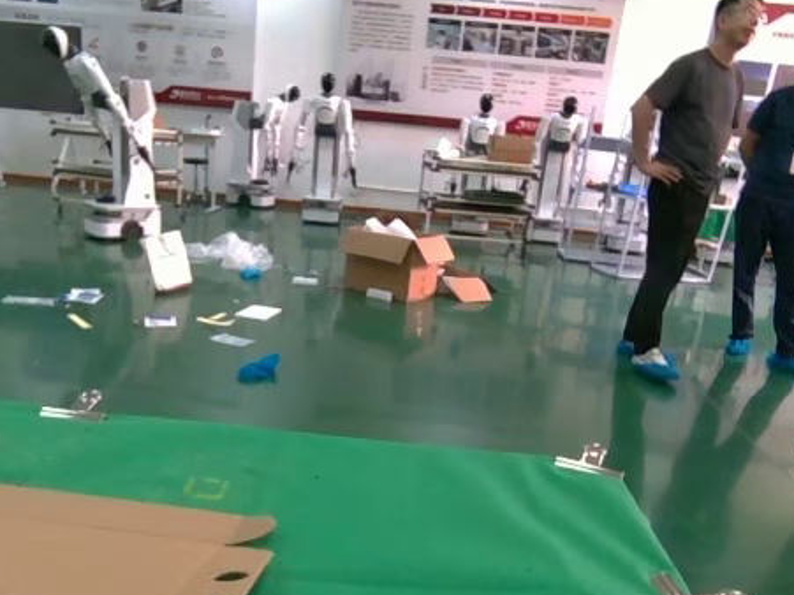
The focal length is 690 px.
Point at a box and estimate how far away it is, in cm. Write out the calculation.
Position in the image: (398, 266)
Opposite edges: (347, 260), (438, 270)
Apparent size = √((438 − 347)² + (270 − 260)²) = 92 px
True size ≈ 59.1 cm
Distance from the camera = focal length × true size / apparent size = 690 × 59.1 / 92 = 443.2 cm
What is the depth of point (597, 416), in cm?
291.3
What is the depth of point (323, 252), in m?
5.462
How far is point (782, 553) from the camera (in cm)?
203.7
